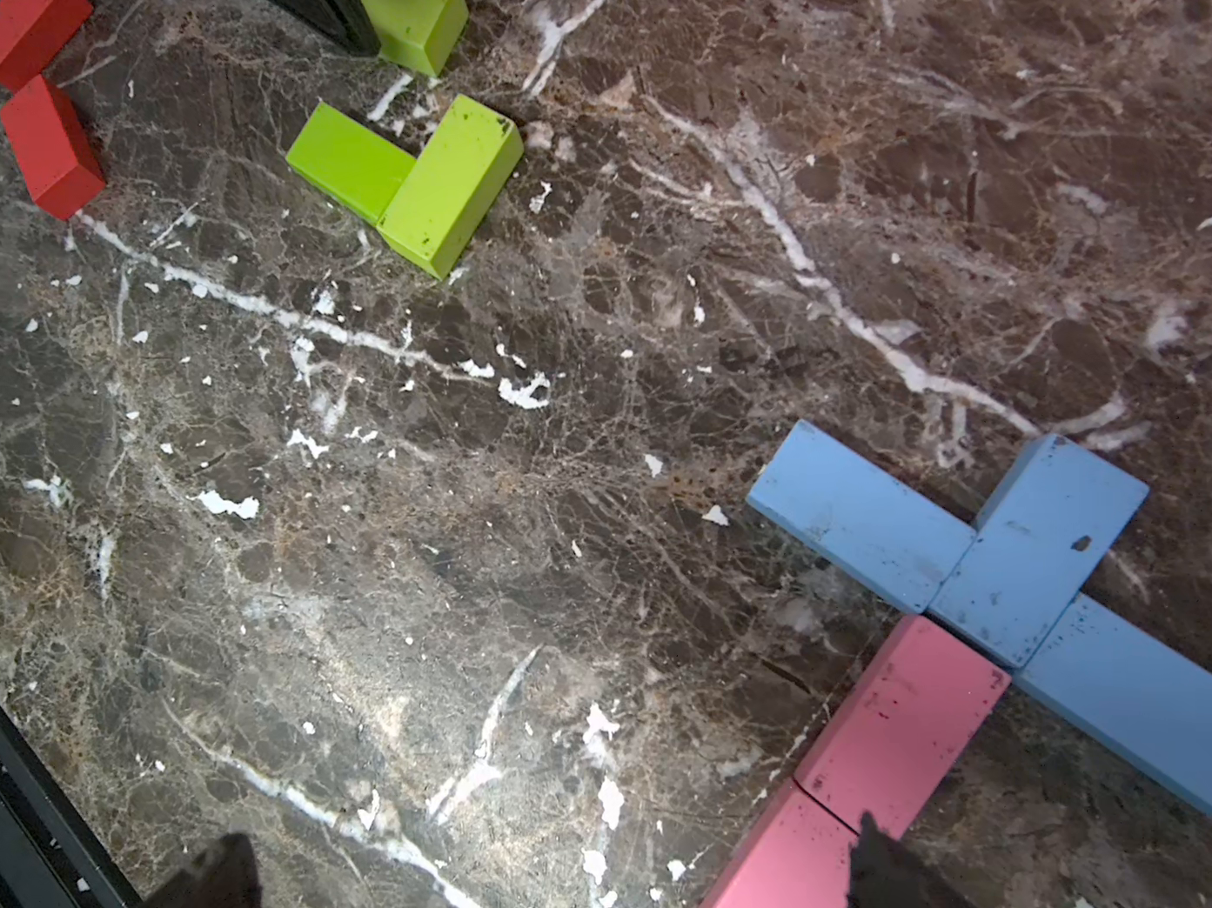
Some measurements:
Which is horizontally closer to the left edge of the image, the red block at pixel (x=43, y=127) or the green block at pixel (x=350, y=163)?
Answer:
the red block
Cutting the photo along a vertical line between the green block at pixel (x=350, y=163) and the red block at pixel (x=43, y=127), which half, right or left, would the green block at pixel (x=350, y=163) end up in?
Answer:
right
